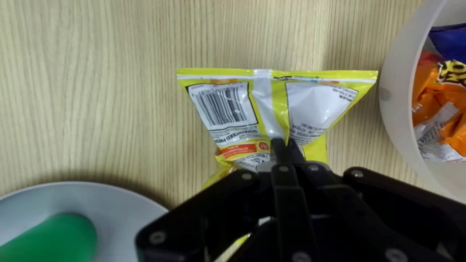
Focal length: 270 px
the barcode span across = 25 millimetres
